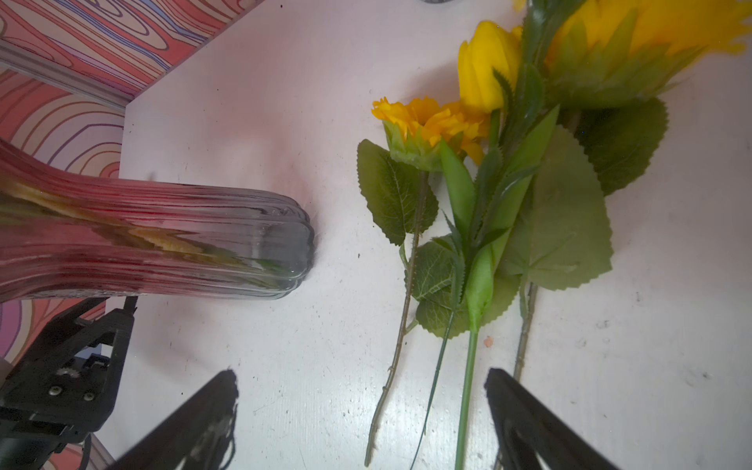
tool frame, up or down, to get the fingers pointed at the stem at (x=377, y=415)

Down.

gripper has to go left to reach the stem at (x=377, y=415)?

No.

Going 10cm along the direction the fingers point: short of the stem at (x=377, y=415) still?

No.

